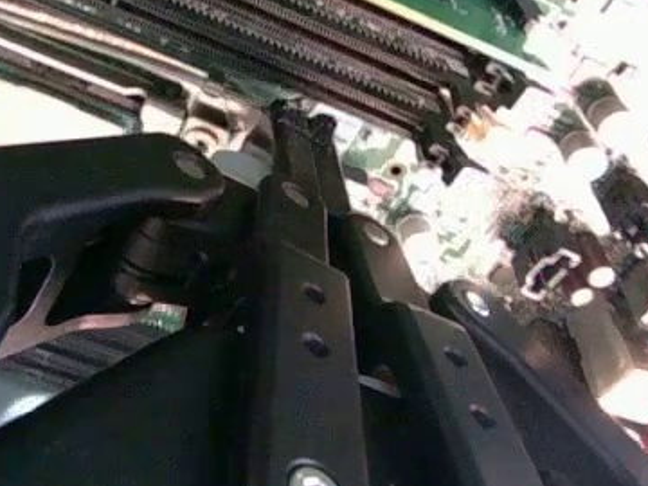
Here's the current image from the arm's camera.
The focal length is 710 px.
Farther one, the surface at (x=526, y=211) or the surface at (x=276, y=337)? The surface at (x=526, y=211).
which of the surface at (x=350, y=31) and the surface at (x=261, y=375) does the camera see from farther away The surface at (x=350, y=31).
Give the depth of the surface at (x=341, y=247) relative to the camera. 0.122m.
